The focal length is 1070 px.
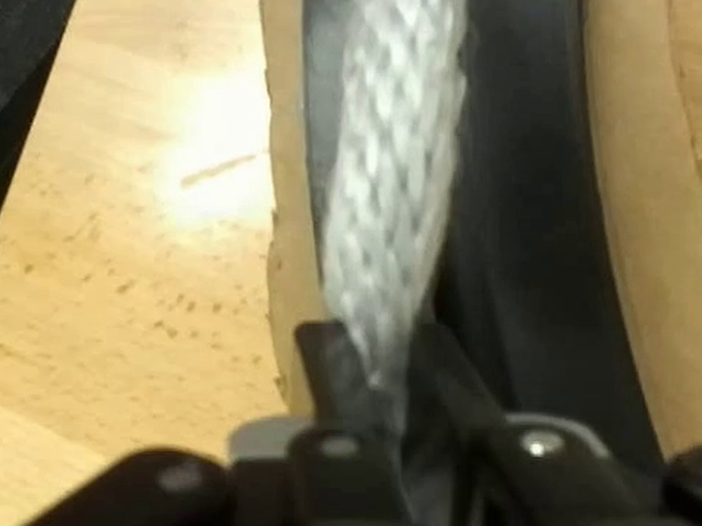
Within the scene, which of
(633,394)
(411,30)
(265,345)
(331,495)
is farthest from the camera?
(265,345)

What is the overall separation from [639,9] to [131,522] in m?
0.193

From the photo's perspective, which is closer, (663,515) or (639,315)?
(663,515)

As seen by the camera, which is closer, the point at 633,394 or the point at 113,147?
the point at 633,394

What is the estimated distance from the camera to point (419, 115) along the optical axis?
6.58 inches

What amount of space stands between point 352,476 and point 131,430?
243mm

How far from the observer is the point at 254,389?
13.37 inches

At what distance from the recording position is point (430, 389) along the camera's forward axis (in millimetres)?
158

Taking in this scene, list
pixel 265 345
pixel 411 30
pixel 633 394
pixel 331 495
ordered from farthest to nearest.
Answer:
pixel 265 345, pixel 633 394, pixel 411 30, pixel 331 495

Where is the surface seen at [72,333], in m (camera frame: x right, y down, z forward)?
(-0.096, 0.024, 0.361)

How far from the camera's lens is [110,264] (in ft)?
1.180

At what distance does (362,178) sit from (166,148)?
202 millimetres

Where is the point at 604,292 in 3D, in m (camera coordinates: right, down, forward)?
(0.051, 0.006, 0.228)

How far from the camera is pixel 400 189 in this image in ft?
0.548

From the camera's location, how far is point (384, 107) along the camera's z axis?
0.549ft

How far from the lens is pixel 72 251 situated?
14.33 inches

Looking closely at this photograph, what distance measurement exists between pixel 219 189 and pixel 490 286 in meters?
0.144

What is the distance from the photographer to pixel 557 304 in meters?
0.228

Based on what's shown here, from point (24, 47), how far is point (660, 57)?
1.352m

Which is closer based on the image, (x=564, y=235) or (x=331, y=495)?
(x=331, y=495)

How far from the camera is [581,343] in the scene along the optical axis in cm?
22.7

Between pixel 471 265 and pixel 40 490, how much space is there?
0.198 metres

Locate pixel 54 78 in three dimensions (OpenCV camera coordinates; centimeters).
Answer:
(-10.3, -6.5, 37.3)
